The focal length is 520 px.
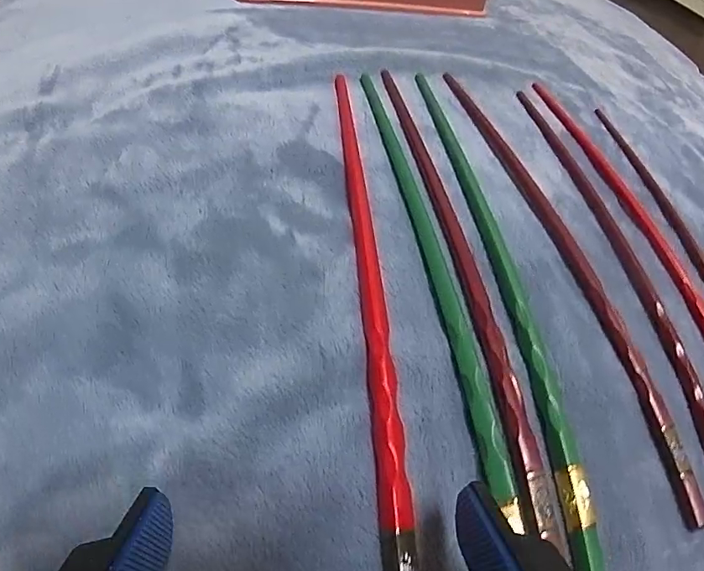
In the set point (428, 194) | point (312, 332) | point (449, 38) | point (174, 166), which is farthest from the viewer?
point (449, 38)

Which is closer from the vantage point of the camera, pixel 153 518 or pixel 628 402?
pixel 153 518

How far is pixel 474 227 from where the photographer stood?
0.20 m

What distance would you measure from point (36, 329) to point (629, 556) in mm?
198

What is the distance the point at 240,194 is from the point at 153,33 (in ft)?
0.49

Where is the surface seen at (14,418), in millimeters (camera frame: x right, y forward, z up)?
(-95, 119, -35)

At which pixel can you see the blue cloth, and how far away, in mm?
[58, 279], 145 mm

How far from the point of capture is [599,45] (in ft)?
1.19

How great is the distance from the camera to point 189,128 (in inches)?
7.75

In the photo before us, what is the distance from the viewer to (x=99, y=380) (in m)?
0.13

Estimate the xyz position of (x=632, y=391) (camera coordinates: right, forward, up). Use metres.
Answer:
(0.104, 0.167, -0.035)

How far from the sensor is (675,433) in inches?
6.07

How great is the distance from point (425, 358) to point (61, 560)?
0.12m

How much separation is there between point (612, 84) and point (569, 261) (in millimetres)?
209

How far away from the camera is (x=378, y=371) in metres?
0.15

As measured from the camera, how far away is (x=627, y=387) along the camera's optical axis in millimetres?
167

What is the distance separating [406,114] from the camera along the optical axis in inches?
9.01

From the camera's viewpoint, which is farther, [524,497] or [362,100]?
[362,100]
